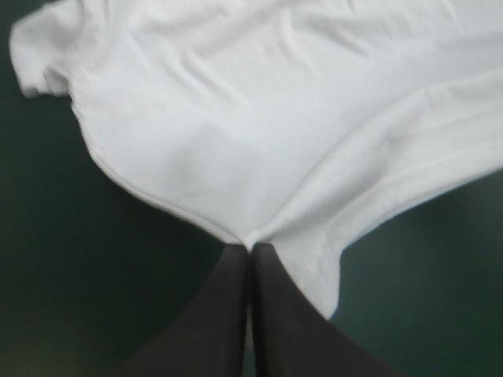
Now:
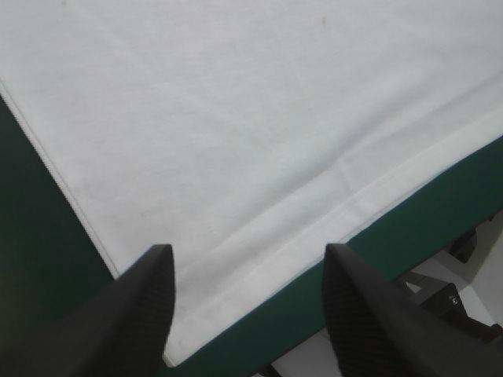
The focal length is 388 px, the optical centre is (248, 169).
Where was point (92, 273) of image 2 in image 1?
out of view
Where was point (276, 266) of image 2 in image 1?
out of view
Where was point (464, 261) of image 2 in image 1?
out of view
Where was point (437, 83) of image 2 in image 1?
out of view
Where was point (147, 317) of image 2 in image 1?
on the gripper
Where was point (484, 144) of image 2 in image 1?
out of view
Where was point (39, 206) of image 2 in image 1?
out of view
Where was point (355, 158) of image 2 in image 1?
out of view
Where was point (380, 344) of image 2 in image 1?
on the gripper
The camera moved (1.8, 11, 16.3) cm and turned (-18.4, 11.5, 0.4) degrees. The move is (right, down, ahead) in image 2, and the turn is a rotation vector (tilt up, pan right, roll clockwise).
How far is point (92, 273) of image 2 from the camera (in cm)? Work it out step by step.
Same point in image 1: out of view, so can't triangulate
Estimated depth ≈ 22.4 cm
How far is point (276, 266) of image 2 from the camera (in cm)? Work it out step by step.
Same point in image 1: out of view, so can't triangulate
Estimated depth ≈ 25.8 cm
